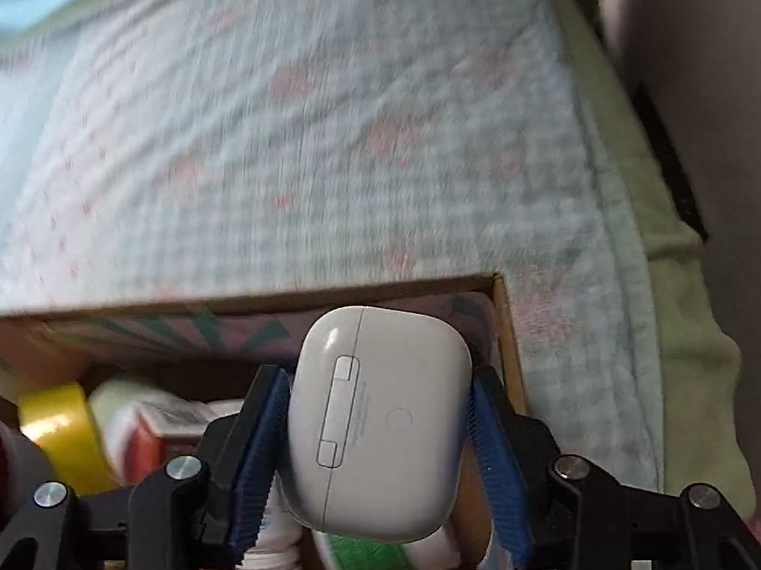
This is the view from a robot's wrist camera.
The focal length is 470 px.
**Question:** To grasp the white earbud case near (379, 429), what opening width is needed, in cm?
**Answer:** 4.3 cm.

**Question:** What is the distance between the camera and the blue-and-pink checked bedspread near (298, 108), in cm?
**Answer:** 36.1 cm.

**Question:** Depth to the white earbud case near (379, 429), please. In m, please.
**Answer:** 0.100 m.

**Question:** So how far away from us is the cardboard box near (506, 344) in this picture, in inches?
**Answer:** 6.8 in.

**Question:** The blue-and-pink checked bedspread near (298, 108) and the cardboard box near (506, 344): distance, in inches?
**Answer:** 10.6 in.

